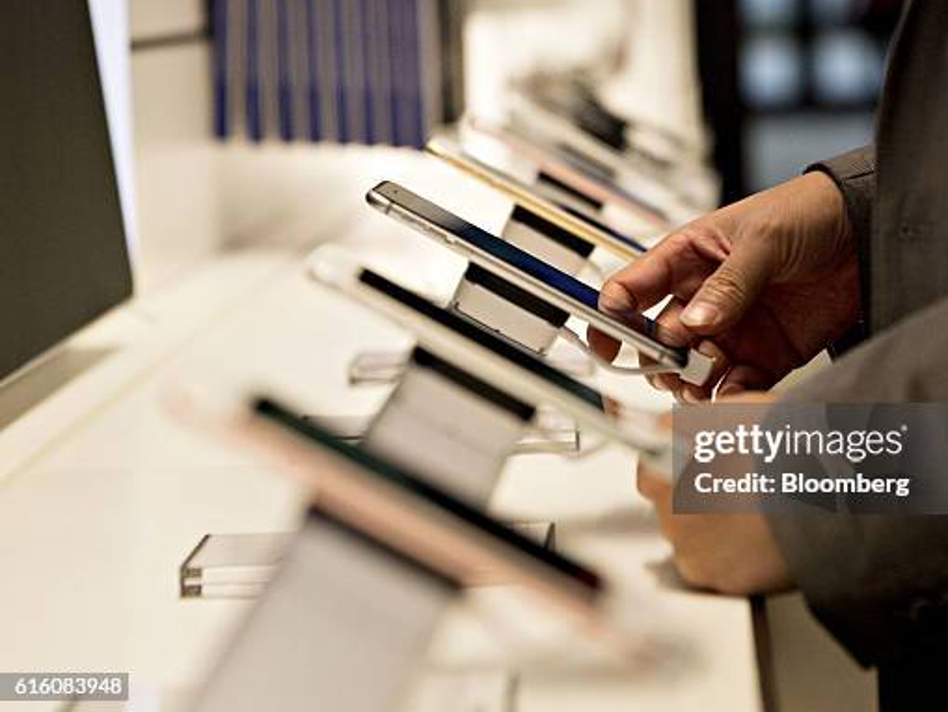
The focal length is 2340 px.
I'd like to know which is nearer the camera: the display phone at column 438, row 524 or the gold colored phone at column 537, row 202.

display phone

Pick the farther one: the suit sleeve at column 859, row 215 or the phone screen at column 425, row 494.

suit sleeve

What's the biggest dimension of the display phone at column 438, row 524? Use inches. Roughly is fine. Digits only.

6

